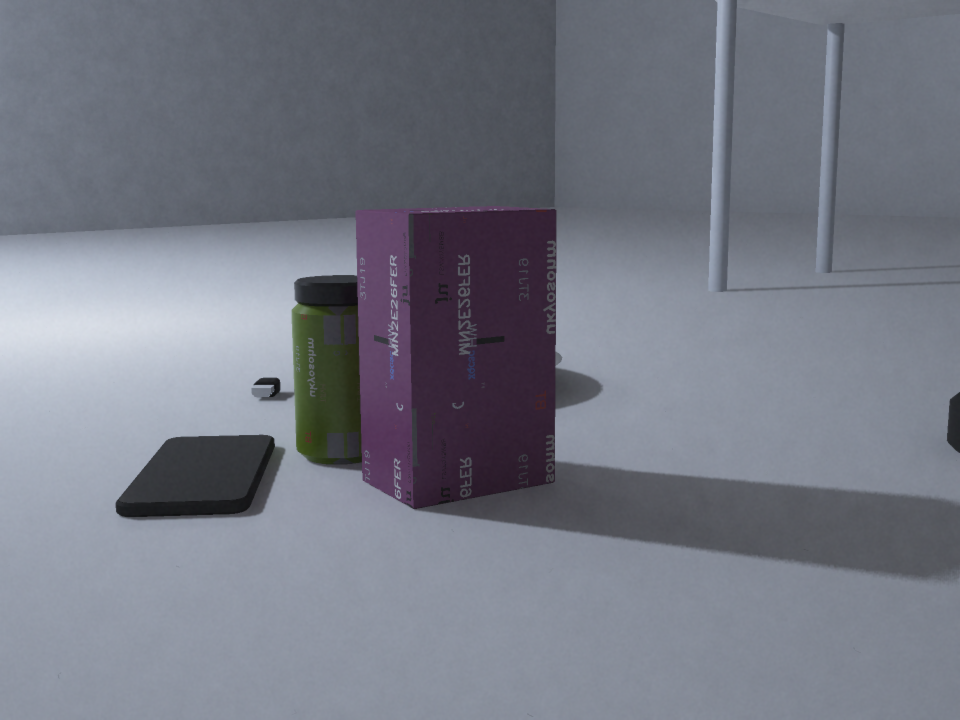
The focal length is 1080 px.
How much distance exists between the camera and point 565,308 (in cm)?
147.4

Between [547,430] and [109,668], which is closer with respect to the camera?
[109,668]

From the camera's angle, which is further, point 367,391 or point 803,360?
point 803,360

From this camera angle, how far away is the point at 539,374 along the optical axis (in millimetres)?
646

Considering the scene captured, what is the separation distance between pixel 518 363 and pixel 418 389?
67 millimetres

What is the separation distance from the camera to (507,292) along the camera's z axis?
625mm

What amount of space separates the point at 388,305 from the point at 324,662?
0.794 feet

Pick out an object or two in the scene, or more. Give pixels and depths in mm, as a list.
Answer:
- plug (266,387): 904 mm
- phone (199,477): 651 mm

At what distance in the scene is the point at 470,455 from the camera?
2.062 feet

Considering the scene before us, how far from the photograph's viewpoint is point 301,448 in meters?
0.712

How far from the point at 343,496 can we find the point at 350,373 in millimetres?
90

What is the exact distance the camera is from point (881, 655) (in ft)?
1.407

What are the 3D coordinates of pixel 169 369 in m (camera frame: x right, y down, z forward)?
(-0.300, 0.009, 1.045)

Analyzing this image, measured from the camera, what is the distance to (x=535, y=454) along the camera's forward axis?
25.71 inches

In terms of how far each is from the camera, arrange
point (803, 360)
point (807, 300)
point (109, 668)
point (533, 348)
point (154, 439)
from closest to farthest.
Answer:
point (109, 668)
point (533, 348)
point (154, 439)
point (803, 360)
point (807, 300)

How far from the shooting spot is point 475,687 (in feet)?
1.327

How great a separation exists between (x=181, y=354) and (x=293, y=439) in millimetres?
401

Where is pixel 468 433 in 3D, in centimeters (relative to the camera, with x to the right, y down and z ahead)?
(-0.7, 4.3, 62.5)
